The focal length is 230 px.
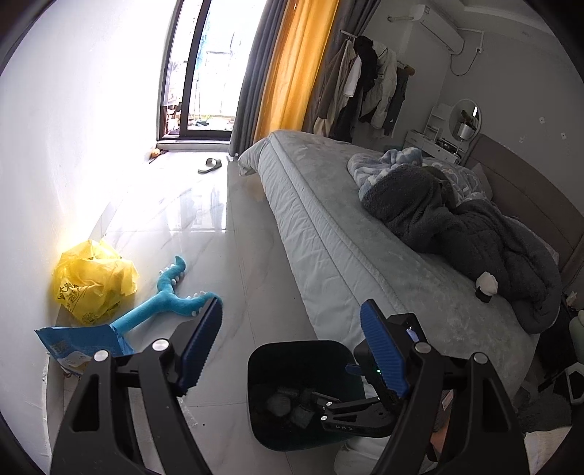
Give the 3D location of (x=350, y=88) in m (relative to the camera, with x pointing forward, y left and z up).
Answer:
(1.416, -0.473, 1.201)

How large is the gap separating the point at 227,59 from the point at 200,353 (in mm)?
2272

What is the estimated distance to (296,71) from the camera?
143.4 cm

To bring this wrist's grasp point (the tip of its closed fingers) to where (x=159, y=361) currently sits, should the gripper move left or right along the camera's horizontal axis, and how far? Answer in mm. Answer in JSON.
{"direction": "left", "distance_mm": 46}

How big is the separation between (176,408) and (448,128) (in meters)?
2.945

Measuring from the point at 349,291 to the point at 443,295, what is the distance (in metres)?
0.205

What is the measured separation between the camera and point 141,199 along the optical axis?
1.105 meters

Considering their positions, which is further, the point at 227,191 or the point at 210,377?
the point at 227,191

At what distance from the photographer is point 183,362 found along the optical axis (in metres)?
0.067

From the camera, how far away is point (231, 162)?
1.709 m

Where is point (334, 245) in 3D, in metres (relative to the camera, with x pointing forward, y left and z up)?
(0.513, -0.102, -0.007)

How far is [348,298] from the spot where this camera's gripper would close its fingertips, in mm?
339

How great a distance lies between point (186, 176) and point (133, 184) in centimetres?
39.5

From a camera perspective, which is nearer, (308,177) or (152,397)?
(152,397)

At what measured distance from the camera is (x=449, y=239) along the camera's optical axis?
1.450 ft

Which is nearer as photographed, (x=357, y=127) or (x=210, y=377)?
(x=210, y=377)

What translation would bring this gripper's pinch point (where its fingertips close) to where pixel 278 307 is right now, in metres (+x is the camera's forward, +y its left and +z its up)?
(0.672, 0.044, -0.204)

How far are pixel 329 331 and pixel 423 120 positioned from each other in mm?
2780

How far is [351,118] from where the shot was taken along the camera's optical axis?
168.2 cm

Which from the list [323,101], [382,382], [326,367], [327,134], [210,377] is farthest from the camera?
[327,134]

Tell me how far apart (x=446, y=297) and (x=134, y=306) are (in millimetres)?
919

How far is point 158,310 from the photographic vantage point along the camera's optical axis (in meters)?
0.629

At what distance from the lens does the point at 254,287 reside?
0.847 m

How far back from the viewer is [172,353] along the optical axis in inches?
2.74

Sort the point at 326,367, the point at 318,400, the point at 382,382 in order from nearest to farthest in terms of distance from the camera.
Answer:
the point at 382,382, the point at 318,400, the point at 326,367

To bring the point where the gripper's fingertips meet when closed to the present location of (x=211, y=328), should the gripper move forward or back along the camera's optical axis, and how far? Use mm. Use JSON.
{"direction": "back", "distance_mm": 34}

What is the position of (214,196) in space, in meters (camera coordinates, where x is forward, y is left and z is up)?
(1.276, 0.458, 0.275)
